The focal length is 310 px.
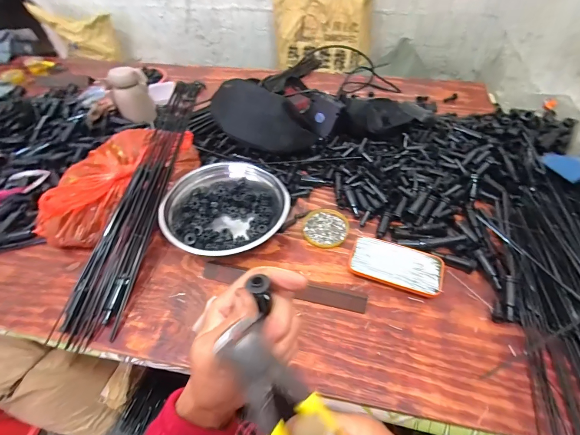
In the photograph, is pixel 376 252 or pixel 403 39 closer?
pixel 376 252

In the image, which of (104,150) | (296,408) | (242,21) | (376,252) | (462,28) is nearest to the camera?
(296,408)

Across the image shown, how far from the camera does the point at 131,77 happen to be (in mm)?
733

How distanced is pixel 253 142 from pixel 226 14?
1532 millimetres

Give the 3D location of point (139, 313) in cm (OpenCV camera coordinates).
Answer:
(-23.8, 15.1, 49.4)

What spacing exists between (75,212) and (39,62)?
90.6cm

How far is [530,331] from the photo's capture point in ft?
1.465

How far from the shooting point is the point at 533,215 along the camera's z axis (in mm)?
545

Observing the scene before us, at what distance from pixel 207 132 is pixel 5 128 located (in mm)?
520

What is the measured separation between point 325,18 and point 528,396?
62.18 inches

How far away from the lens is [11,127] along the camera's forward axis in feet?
2.623

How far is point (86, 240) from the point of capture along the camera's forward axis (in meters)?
0.560

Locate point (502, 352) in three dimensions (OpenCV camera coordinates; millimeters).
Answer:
(299, 190, 439)

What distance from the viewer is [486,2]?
1.401 metres

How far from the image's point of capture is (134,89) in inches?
29.88

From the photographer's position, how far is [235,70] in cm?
108.2

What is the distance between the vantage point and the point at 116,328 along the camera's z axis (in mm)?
470

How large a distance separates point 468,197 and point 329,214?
273mm

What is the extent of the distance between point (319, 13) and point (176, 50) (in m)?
1.001

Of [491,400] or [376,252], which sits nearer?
[491,400]

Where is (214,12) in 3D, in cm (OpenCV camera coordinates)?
(-42.8, -116.7, 177.5)

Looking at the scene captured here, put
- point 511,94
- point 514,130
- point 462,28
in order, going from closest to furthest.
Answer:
point 514,130
point 511,94
point 462,28

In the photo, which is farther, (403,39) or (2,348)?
(403,39)
